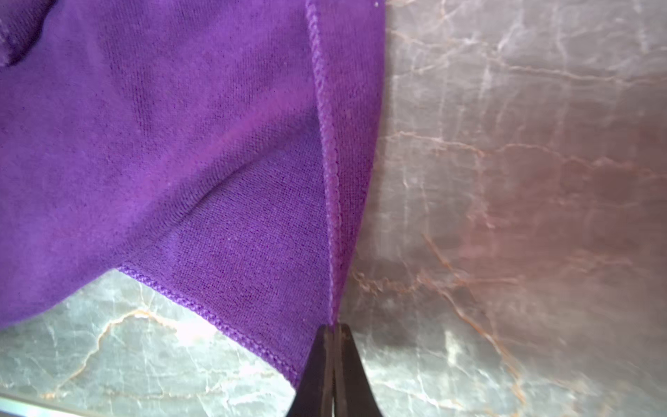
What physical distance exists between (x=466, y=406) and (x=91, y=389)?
0.687ft

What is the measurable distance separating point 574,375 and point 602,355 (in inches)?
0.60

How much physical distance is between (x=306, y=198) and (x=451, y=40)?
0.304 feet

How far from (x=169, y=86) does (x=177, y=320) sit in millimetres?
112

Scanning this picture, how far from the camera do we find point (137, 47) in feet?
0.35

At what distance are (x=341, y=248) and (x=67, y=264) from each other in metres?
0.14

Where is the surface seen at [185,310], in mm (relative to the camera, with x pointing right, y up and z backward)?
(-80, -51, -127)

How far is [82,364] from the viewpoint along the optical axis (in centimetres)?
13.6

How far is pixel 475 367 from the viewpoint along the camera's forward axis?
0.12 meters

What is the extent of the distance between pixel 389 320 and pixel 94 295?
0.528ft

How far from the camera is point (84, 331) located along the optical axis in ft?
0.44

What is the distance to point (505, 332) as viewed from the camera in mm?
116

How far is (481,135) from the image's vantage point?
4.24 inches

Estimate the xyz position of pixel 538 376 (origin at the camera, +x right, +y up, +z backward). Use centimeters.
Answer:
(10.0, -7.6, -11.8)

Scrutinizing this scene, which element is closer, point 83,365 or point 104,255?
point 104,255

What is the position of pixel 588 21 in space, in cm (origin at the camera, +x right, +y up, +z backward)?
(10.7, 7.3, -10.0)

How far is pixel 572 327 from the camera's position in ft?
0.37

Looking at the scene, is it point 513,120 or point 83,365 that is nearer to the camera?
point 513,120

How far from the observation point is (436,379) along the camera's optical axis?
12.1 cm

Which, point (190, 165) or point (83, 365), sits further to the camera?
point (83, 365)

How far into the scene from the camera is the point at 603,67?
10.1 cm
